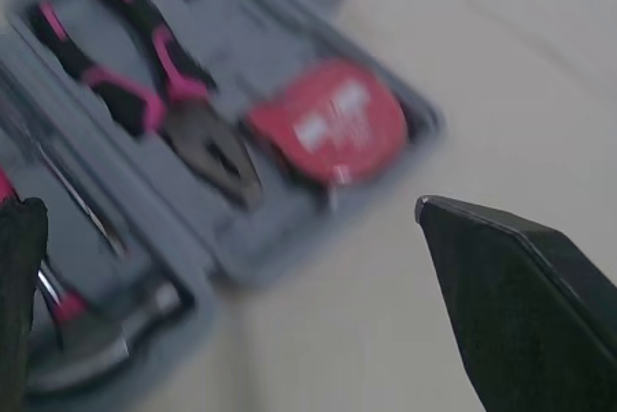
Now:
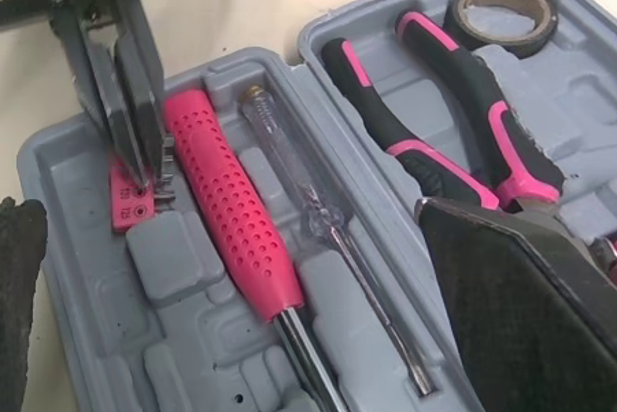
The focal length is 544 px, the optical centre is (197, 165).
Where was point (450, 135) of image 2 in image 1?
[134, 63]
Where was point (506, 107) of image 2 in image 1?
[170, 34]
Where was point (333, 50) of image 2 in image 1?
[34, 11]
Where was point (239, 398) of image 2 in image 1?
out of view
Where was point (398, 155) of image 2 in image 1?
[90, 85]
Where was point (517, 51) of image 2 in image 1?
out of view
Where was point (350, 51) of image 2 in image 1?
[47, 10]
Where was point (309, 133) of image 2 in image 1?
[16, 81]
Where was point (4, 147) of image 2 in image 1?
out of view
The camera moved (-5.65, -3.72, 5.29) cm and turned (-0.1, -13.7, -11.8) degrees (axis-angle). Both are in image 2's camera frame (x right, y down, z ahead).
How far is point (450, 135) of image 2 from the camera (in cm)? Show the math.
In image 1: (134, 63)
Lens distortion: small
Corrected for the turn = (134, 63) rotated by (0.1, 13.7, 11.8) degrees = (286, 64)
Parallax in x = 286 − 450 = -164 px
Pixels from centre = 286 − 197 = 89 px
Depth = (focal length × move right − pixels from centre × move ahead) ÷ parallax = (544 × (-5.65) − 89 × 5.29) ÷ (-164) = (-3073.6 − 470.81) ÷ (-164) = -3544.41 ÷ (-164) = 21.6 cm
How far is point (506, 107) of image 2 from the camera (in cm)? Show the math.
In image 1: (170, 34)
Lens distortion: small
Corrected for the turn = (170, 34) rotated by (0.1, 13.7, 11.8) degrees = (329, 41)
Parallax in x = 329 − 506 = -177 px
Pixels from centre = 329 − 197 = 132 px
Depth = (focal length × move right − pixels from centre × move ahead) ÷ parallax = (544 × (-5.65) − 132 × 5.29) ÷ (-177) = (-3073.6 − 698.28) ÷ (-177) = -3771.88 ÷ (-177) = 21.3 cm
